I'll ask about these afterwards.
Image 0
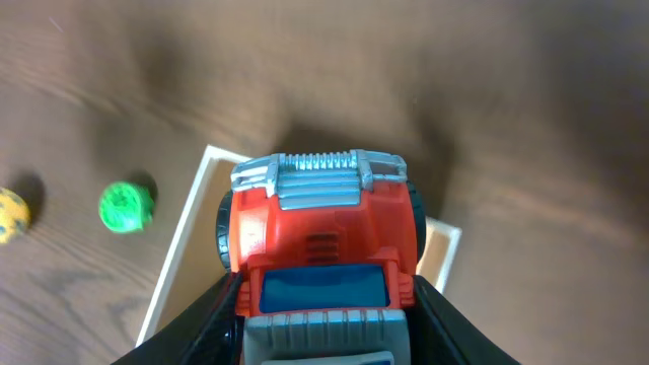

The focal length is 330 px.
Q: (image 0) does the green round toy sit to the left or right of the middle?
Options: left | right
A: left
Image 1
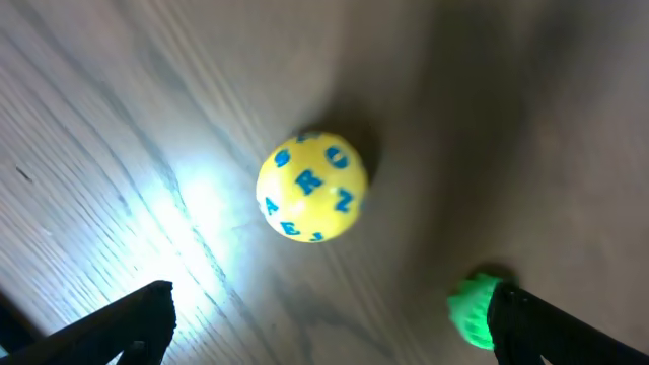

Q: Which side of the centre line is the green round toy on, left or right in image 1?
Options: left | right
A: right
